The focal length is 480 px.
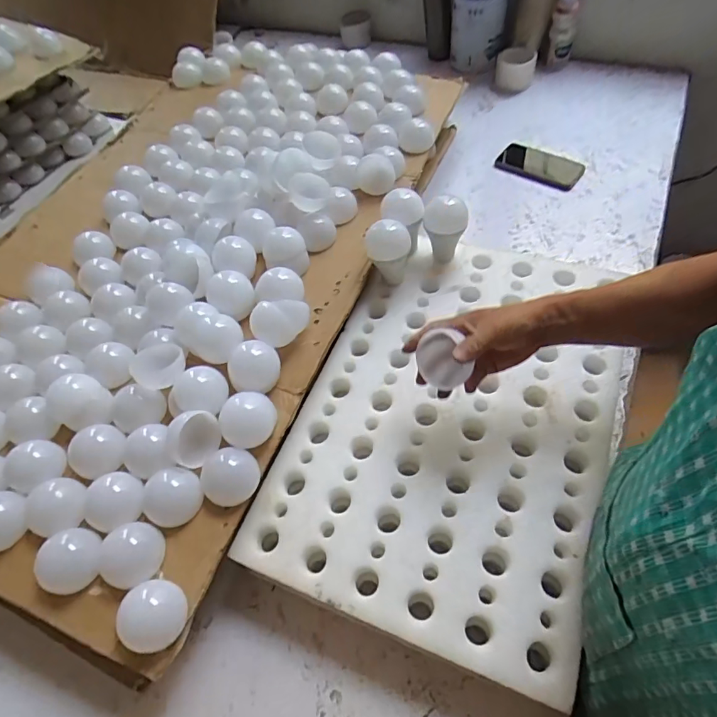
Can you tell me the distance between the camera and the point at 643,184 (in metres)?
0.938

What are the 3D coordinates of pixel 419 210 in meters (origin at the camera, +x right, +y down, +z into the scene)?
(0.091, -0.222, 0.714)

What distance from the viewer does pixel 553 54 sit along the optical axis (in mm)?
1187

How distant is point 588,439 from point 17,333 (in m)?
0.804

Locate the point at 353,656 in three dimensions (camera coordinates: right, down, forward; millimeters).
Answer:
(-5, 338, 541)

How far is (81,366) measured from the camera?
66.8cm

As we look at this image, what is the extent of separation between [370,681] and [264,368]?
1.252 feet

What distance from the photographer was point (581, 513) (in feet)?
1.760

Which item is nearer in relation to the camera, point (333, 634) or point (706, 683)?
point (706, 683)

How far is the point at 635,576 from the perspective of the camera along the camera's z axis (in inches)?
13.02

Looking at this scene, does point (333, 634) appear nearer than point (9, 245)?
Yes

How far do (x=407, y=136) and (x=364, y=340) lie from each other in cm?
47.2

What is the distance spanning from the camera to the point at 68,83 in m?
1.117

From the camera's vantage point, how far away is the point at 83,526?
1.769 feet

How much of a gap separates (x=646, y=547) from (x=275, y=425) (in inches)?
15.75

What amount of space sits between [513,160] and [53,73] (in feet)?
3.542

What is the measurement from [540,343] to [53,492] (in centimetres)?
57.3

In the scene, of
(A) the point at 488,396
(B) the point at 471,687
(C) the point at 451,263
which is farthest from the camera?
(C) the point at 451,263

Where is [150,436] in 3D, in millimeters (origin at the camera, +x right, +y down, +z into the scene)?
(-251, 94, 576)

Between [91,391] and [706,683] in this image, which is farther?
[91,391]

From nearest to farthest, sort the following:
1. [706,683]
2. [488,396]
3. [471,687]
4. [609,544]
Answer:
[706,683]
[609,544]
[471,687]
[488,396]

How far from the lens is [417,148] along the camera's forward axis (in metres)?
0.957

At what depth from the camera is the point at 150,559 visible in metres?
0.511
